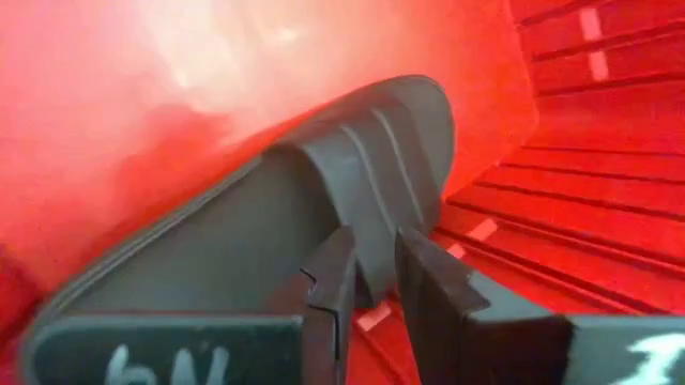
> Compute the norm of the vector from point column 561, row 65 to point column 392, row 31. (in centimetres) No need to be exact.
16 centimetres.
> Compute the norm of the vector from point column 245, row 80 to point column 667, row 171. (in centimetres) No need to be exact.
29 centimetres.
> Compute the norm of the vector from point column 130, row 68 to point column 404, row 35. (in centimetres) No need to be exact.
19 centimetres.
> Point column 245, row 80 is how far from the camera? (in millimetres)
216 millimetres.
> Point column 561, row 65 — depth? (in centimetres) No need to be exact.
30 centimetres.
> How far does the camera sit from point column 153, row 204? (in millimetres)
196 millimetres.
